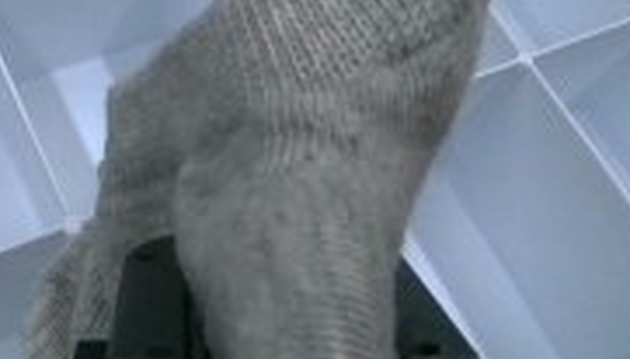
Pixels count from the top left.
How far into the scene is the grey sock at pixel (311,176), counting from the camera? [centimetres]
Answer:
8.2
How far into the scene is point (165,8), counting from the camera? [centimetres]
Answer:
22.4
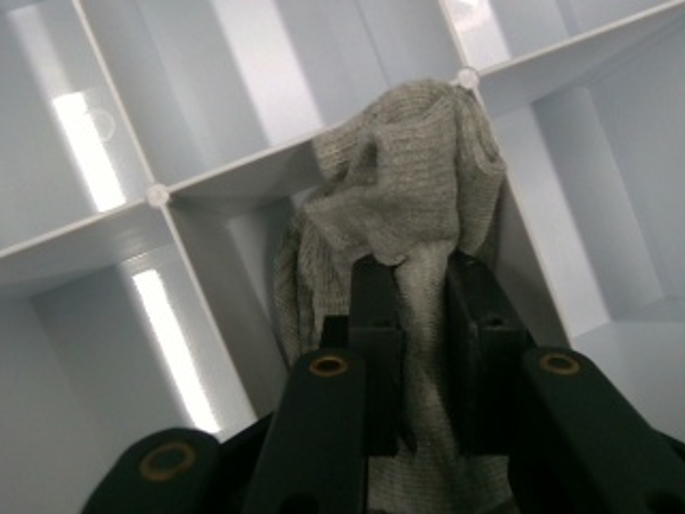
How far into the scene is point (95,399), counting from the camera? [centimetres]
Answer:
13.3
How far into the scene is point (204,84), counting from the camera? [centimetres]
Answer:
13.3
